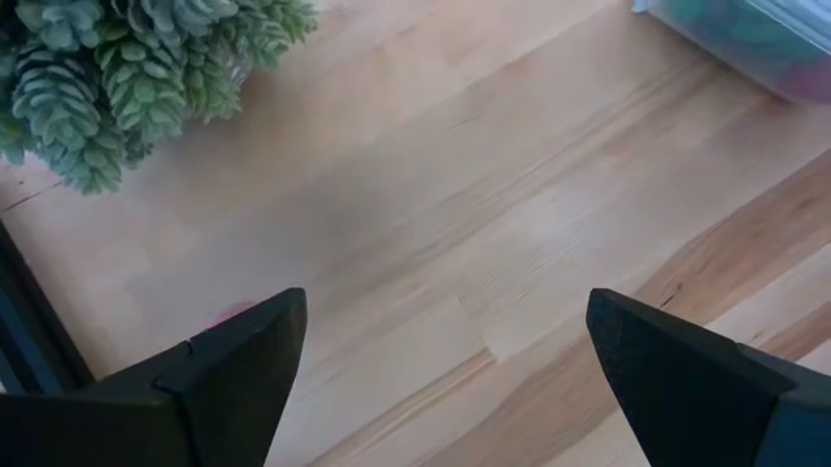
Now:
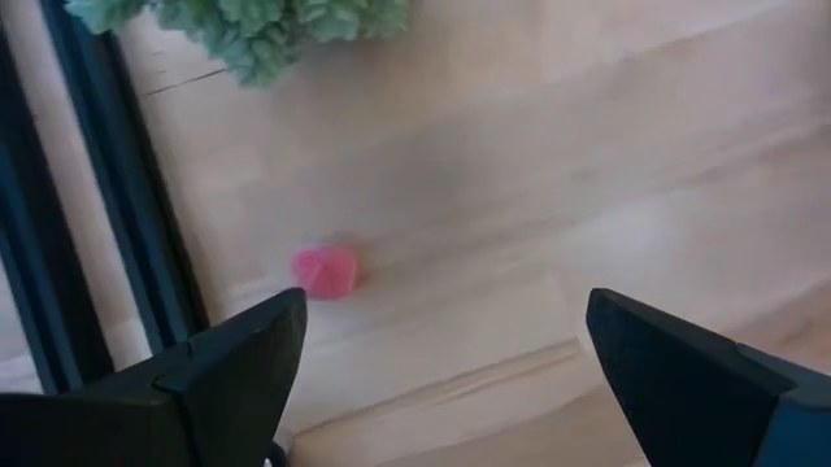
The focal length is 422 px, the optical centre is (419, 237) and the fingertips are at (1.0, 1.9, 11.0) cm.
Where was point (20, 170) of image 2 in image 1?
out of view
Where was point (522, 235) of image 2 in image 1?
[419, 262]
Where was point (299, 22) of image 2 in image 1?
[122, 129]
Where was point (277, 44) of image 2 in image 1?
[111, 150]
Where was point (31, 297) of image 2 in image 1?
out of view
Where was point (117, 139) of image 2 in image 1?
out of view
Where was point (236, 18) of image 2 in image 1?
[50, 141]
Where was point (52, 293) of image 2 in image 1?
out of view
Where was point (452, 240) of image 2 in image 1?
[356, 280]
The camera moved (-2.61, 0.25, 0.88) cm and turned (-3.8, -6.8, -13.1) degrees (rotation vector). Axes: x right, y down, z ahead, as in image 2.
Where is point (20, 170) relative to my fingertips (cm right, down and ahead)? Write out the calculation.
Match in image 1: out of view, so can't triangulate
Depth by eye ≈ 19.1 cm
Right of the camera ≈ -18.3 cm
Down from the camera ≈ -3.1 cm
Offset = (right, down, depth) − fingertips = (-18.3, -3.1, 19.1) − (1.0, 1.9, 11.0) = (-19.3, -5.0, 8.1) cm
If I closed now, would that point be between the fingertips? no
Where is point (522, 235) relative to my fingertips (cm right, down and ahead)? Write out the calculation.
Match in image 1: (419, 262)
Lens distortion: small
Without the rotation = (419, 262) rotated by (3.8, 6.8, 13.1) degrees = (466, 239)
Parallax in x = 466 − 522 = -56 px
Pixels from centre = 466 − 419 = 47 px
Depth = (focal length × move right − pixels from centre × move ahead) / parallax = (422 × (-2.61) − 47 × 0.88) / (-56) = (-1101.42 − 41.36) / (-56) = -1142.78 / (-56) = 20.4 cm
Right of the camera = (x − centre x) × depth / focal length = (522 − 419) × 20.4 / 422 = 5.0 cm
Down from the camera = (y − centre y) × depth / focal length = (235 − 237) × 20.4 / 422 = -0.1 cm
Offset = (right, down, depth) − fingertips = (5.0, -0.1, 20.4) − (1.0, 1.9, 11.0) = (4.0, -2.0, 9.4) cm
If I closed now, would that point be between the fingertips? no
